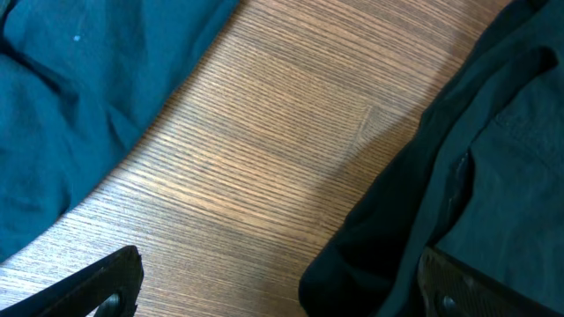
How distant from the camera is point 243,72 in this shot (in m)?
0.158

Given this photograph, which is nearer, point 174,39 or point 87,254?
point 174,39

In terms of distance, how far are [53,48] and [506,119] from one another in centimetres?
25.1

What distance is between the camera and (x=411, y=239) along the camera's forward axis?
0.502 feet

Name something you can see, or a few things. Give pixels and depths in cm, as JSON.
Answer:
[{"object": "dark cloth", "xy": [458, 158], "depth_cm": 17.4}]

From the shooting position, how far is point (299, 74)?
0.535 feet

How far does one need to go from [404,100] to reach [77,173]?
187 millimetres

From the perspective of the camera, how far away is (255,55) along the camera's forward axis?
15.8cm

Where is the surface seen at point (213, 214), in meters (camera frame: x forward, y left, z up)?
(0.168, 0.040, -0.032)

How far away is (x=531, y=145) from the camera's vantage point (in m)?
0.185

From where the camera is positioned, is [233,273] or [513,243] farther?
[513,243]

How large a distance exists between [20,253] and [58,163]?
0.194ft

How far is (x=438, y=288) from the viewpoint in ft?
0.273

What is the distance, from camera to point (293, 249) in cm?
17.9

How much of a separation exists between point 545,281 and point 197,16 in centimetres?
29.2

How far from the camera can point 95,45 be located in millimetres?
126

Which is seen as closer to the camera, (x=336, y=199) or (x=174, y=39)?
(x=174, y=39)

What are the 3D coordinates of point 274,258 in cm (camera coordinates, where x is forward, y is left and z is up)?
(17.8, 0.5, -6.2)
